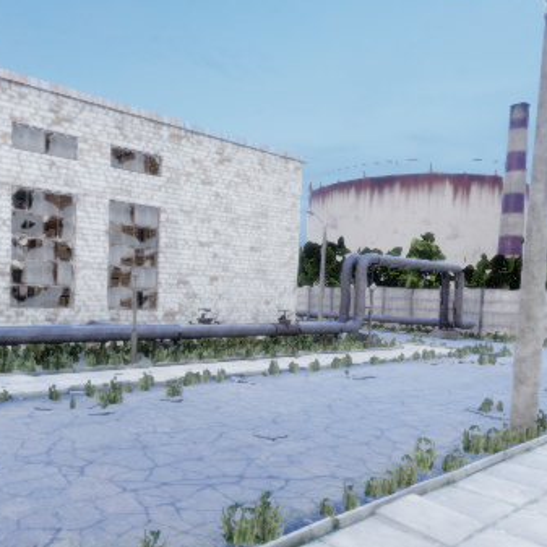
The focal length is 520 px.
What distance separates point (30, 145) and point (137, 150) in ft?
26.8

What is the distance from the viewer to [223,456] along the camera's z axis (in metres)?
8.36

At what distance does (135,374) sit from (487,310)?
111 ft

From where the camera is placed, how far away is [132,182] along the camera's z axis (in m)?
24.9

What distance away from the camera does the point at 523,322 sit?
37.8ft

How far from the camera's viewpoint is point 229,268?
1155 inches

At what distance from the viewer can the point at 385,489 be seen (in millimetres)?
7208

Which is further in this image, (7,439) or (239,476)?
(7,439)

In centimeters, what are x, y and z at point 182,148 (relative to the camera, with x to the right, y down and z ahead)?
(-484, -633, 2710)

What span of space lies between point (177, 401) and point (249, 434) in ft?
10.0

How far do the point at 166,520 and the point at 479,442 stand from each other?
20.0 ft

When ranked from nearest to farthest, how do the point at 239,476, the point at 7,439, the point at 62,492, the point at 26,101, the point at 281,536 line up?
the point at 281,536, the point at 62,492, the point at 239,476, the point at 7,439, the point at 26,101

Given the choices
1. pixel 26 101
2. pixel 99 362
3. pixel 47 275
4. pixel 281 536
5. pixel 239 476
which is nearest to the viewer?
pixel 281 536

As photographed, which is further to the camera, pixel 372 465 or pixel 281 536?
pixel 372 465

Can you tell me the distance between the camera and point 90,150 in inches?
919

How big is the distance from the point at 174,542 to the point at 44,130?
20.9 metres

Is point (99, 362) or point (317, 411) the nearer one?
point (317, 411)

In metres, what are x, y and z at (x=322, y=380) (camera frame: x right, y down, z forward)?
(1.50, 3.55, 17.00)

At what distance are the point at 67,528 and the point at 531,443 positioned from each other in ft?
28.0

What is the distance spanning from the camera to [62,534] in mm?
5224

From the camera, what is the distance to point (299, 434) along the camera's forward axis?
399 inches

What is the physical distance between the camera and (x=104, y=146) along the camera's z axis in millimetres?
23875

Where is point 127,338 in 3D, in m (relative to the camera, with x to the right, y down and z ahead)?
(-5.79, 2.57, 19.65)
